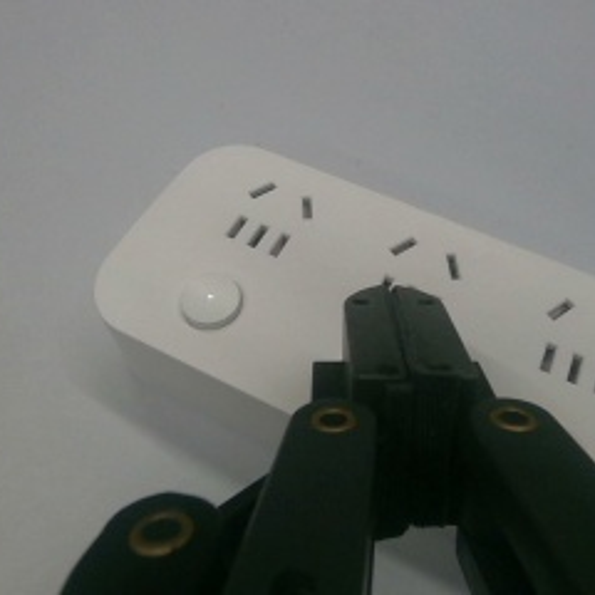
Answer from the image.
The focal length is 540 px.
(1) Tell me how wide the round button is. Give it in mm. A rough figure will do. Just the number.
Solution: 14
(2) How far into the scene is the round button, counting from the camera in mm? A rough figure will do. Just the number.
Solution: 131
